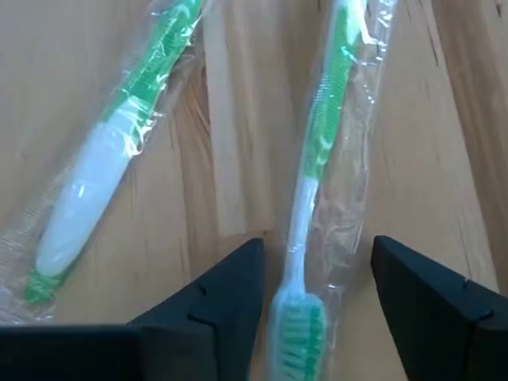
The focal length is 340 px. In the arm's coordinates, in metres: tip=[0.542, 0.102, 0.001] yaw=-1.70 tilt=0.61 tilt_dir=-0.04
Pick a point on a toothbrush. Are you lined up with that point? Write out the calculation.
Toothbrush: pixel (116, 135)
Going straight down, the gripper lands at: (324, 248)
Gap right in the picture ≈ -0.066 m
Gap up in the picture ≈ 0.036 m
Picture right, in the arm's axes = (cos(yaw), sin(yaw)) = (cos(-1.70), sin(-1.70)) = (-0.129, -0.992)
Picture up, in the arm's axes = (-sin(yaw), cos(yaw)) = (0.992, -0.129)
Move = gap right × picture right + gap up × picture up = -0.066 × (-0.129, -0.992) + 0.036 × (0.992, -0.129) = (0.044, 0.061) m
Target = tip + move = (0.542, 0.102) + (0.044, 0.061) = (0.586, 0.163) m
Length of the move = √(0.044² + 0.061²) = 0.075 m
Lined up (within 0.02 m)? 0.075 ≥ 0.02, so no
